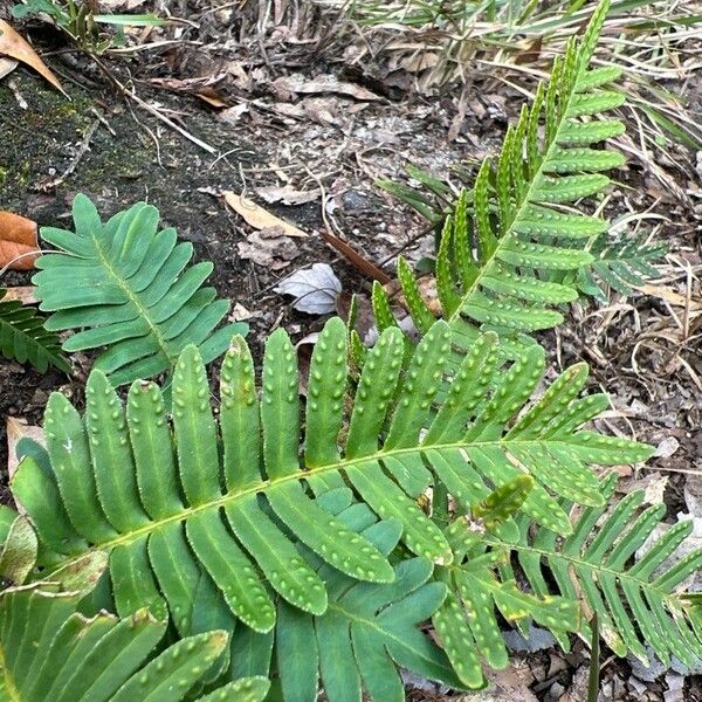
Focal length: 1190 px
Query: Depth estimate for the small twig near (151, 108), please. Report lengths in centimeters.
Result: 57.9
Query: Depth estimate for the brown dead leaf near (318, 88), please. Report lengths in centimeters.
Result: 64.4
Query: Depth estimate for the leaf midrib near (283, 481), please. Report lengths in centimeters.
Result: 38.9
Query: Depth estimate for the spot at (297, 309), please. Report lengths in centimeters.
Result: 53.3
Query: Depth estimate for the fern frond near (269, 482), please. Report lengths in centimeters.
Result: 39.0
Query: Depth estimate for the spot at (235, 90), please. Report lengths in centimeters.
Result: 62.2
